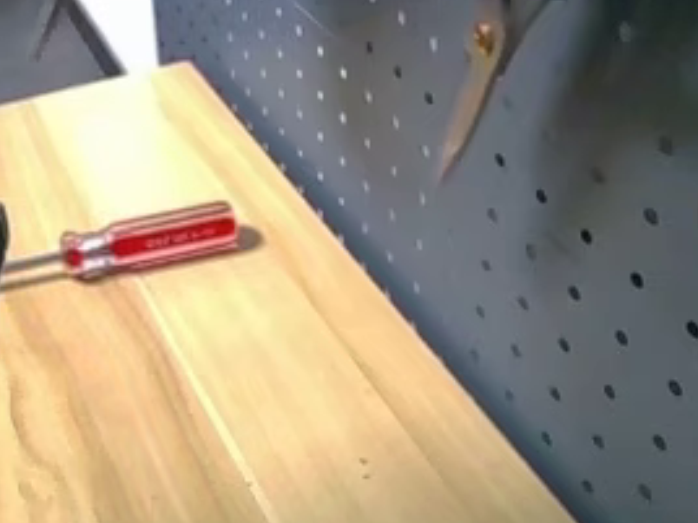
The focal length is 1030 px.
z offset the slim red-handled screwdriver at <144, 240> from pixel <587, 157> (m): 0.188
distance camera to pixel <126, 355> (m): 0.459
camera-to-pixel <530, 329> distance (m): 0.390
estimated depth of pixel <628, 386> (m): 0.345
